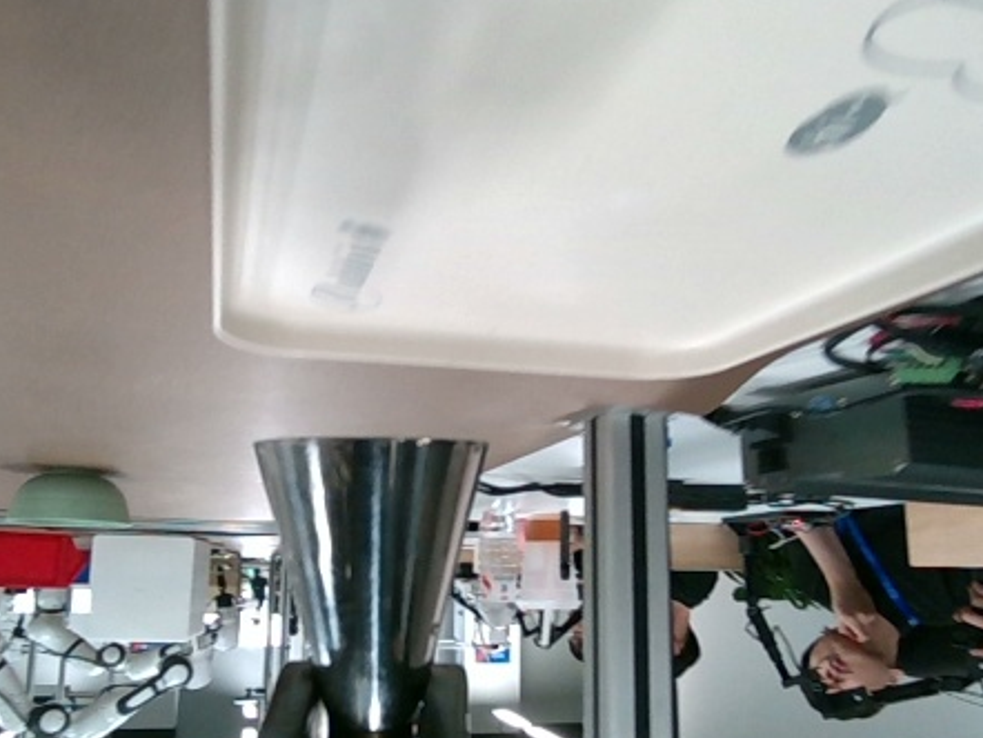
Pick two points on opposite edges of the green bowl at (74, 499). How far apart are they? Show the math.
Physical span ≈ 11.4 cm
Opposite edges: (14, 499), (123, 499)
Span in pixels = 123 - 14 = 109 px
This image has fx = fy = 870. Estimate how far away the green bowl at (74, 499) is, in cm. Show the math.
Distance from the camera = focal length × physical span / span in pixels = 870 × 11.4 / 109 = 91.0 cm
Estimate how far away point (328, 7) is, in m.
0.162
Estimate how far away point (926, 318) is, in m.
0.334
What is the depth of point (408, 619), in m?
0.133
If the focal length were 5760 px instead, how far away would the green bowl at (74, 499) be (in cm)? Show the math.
Distance from the camera = focal length × physical span / span in pixels = 5760 × 11.4 / 109 = 602.4 cm
